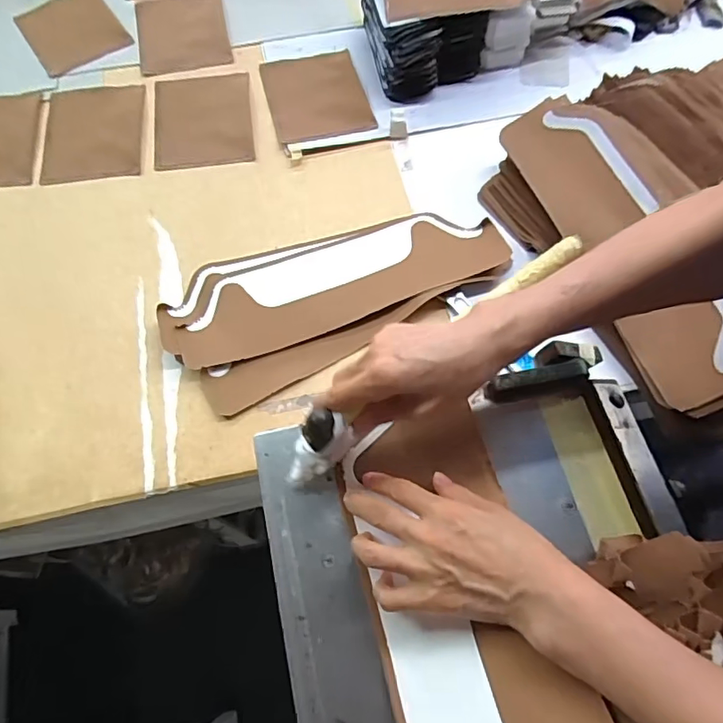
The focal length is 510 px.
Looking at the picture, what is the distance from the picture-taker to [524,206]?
0.699 meters

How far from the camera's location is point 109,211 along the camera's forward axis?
70.8cm

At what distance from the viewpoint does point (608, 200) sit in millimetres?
642

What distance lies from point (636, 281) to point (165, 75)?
803 mm

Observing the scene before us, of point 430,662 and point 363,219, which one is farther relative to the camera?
point 363,219

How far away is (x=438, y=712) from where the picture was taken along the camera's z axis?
0.319 metres

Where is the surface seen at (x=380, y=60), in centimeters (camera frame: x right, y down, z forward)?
(2.6, -45.1, 80.8)

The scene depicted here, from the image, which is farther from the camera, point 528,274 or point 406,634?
point 528,274

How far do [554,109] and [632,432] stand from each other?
0.455 metres

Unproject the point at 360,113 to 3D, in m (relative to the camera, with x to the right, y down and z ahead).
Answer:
(-0.004, -0.368, 0.794)

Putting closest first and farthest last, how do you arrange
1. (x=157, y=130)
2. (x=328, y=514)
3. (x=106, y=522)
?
(x=328, y=514) → (x=106, y=522) → (x=157, y=130)

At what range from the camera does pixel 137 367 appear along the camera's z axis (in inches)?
23.59

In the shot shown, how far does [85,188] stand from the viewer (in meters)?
0.724

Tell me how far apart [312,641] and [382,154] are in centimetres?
64.1

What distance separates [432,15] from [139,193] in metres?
0.474

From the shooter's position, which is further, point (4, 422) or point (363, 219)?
point (363, 219)

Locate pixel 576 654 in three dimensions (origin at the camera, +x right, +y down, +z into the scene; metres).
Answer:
(0.120, 0.166, 0.285)

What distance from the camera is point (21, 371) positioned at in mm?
611

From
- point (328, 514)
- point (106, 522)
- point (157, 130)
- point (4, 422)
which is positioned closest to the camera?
point (328, 514)

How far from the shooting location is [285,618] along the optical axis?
372mm

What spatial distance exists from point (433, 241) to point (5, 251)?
57.4cm

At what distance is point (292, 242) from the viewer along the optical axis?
2.260 feet

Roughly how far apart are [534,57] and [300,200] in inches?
17.84
